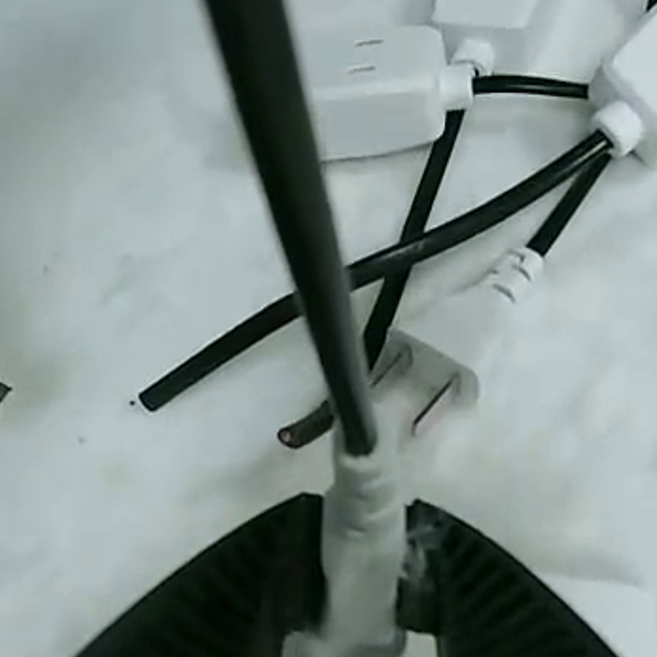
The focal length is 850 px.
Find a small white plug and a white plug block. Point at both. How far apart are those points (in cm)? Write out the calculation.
Small white plug: pixel (449, 343), depth ≈ 18.2 cm
White plug block: pixel (381, 88), depth ≈ 19.8 cm
Difference across the image ≈ 6.2 cm
Depth difference = 19.8 - 18.2 = 1.6 cm
Distance = sqrt(difference across the image^2 + depth difference^2) = sqrt(6.2^2 + 1.6^2) = 6.4 cm
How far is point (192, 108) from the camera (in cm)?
24.6
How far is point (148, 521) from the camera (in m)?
0.178
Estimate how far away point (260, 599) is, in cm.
11.0
